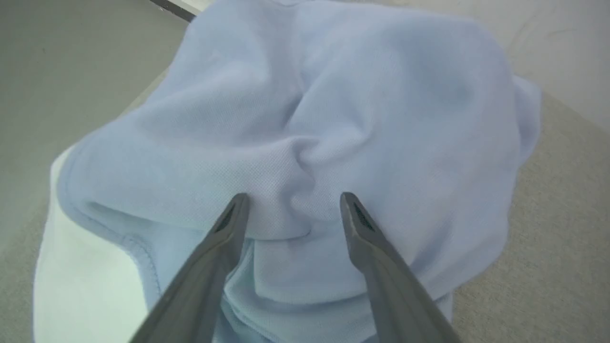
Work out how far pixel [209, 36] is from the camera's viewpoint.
Looks like 14.9 cm.
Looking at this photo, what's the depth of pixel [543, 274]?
Somewhere near 15.9 cm.
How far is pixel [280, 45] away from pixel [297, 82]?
About 3.0 cm, straight-line.
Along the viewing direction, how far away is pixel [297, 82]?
Maybe 14.5 cm.
